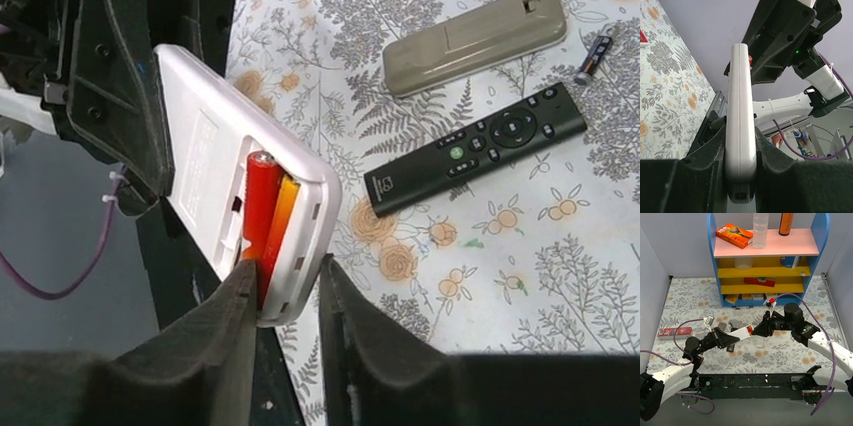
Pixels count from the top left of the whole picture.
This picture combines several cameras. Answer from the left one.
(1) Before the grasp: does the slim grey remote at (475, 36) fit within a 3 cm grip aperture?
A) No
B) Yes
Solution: A
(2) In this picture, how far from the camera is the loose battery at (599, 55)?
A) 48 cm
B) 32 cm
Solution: B
